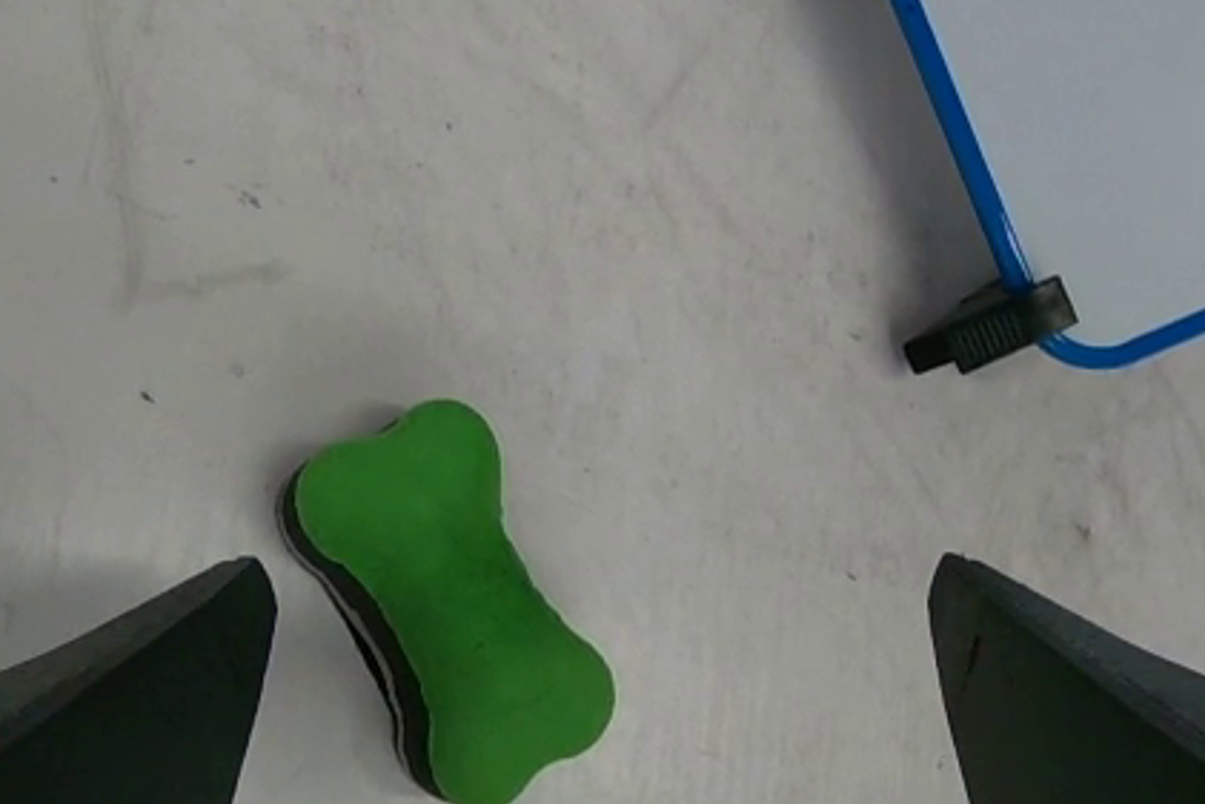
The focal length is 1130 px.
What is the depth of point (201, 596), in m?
0.13
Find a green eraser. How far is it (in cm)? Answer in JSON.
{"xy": [499, 693], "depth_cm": 20.3}
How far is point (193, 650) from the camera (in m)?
0.12
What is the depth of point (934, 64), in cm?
27.8
